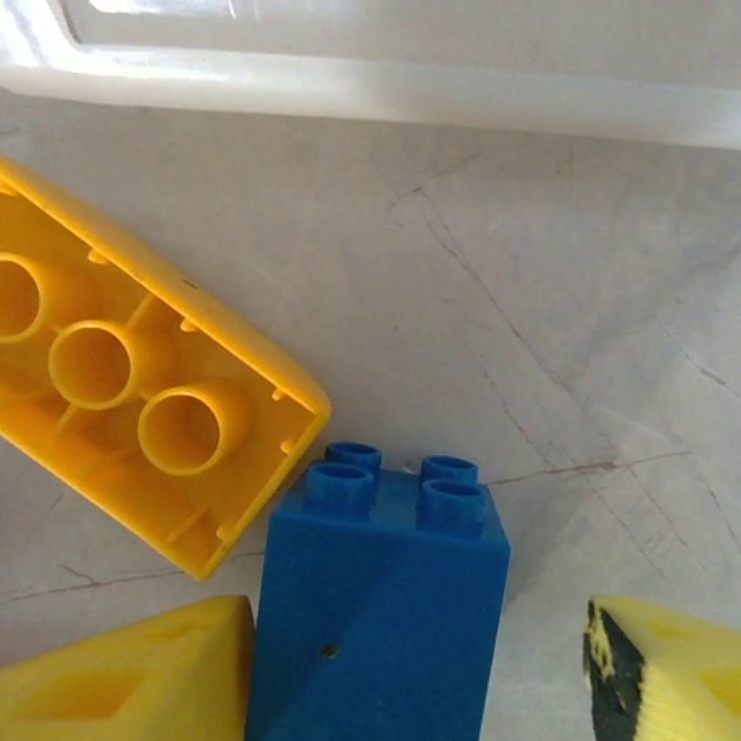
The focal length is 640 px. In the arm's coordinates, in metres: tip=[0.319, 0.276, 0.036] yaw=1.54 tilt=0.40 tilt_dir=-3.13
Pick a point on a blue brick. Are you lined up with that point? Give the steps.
Blue brick: pixel (376, 648)
Going straight down, the gripper lands at: (419, 628)
Error right in the image ~ -0.005 m
Error up in the image ~ 0.003 m
Image right, in the arm's axes = (cos(yaw), sin(yaw)) = (cos(1.54), sin(1.54)) = (0.031, 1.000)
Image up, in the arm's axes = (-sin(yaw), cos(yaw)) = (-1.000, 0.031)
Move = error right * image right + error up * image up = -0.005 * (0.031, 1.000) + 0.003 * (-1.000, 0.031) = (-0.003, -0.005) m
Goal = tip + move = (0.319, 0.276) + (-0.003, -0.005) = (0.316, 0.271) m
Distance to move = sqrt((-0.003)**2 + (-0.005)**2) = 0.006 m
Lined up (within 0.02 m)? 0.006 < 0.02, so yes
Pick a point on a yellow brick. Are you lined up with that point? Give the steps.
Yellow brick: pixel (94, 346)
Going straight down, the gripper lands at: (419, 628)
Error right in the image ~ -0.046 m
Error up in the image ~ 0.043 m
Image right, in the arm's axes = (cos(yaw), sin(yaw)) = (cos(1.54), sin(1.54)) = (0.031, 1.000)
Image up, in the arm's axes = (-sin(yaw), cos(yaw)) = (-1.000, 0.031)
Move = error right * image right + error up * image up = -0.046 * (0.031, 1.000) + 0.043 * (-1.000, 0.031) = (-0.044, -0.045) m
Goal = tip + move = (0.319, 0.276) + (-0.044, -0.045) = (0.275, 0.231) m
Distance to move = sqrt((-0.044)**2 + (-0.045)**2) = 0.063 m
Lined up (within 0.02 m)? 0.063 >= 0.02, so no
